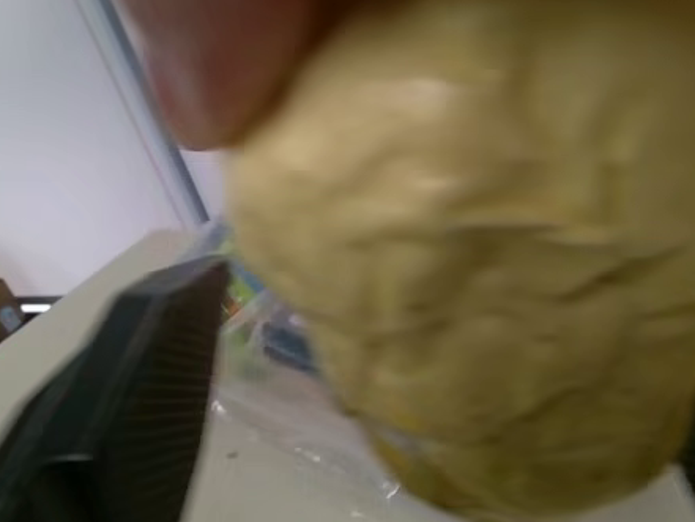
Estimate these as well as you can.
Q: Estimate the distance between the camera and the fruit at [533, 261]. Use a full sentence.
A: The fruit at [533, 261] sits 0.059 m from the camera.
Q: Give the depth of the surface at [308, 297] relative to the camera. Use a full sentence.
A: The distance between the lens and the surface at [308, 297] is 0.068 m.
Q: Please tell me the depth of the surface at [111, 402] as seen from the camera. Use a full sentence.
A: In this image, the depth of the surface at [111, 402] is roughly 0.061 m.
Q: Work out how far the surface at [301, 120] is from the camera's viewpoint. Use a full sentence.
A: The camera sees the surface at [301, 120] at a depth of 0.061 m.
Q: What distance is there between the surface at [639, 406] and the surface at [111, 402]? Use a full sentence.
A: The real-world distance between the surface at [639, 406] and the surface at [111, 402] is approximately 0.054 m.
Q: 0.027 m: is the surface at [479, 365] farther than that from the camera? Write 1 for yes and 0 for no.
A: 1
Q: How far away from the viewer does the surface at [303, 95] sit? Use a full sentence.
A: The range from the camera to the surface at [303, 95] is 0.061 m.
Q: depth of the surface at [467, 350]
Use a full sentence.
A: Looking through the camera, the surface at [467, 350] is about 0.061 m away.
